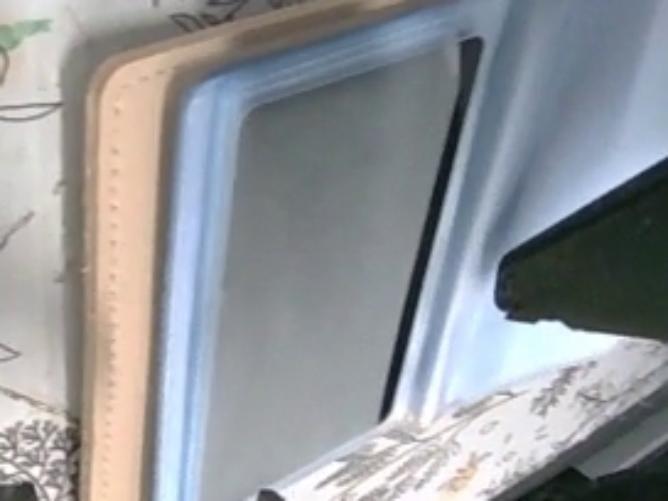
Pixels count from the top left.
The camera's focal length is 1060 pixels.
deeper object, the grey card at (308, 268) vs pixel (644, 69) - pixel (644, 69)
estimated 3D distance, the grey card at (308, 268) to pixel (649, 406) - 8 inches
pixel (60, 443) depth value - 7 inches
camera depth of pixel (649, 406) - 14 inches
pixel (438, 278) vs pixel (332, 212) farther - pixel (438, 278)
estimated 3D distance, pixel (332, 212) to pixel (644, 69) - 3 inches
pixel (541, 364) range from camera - 11 inches
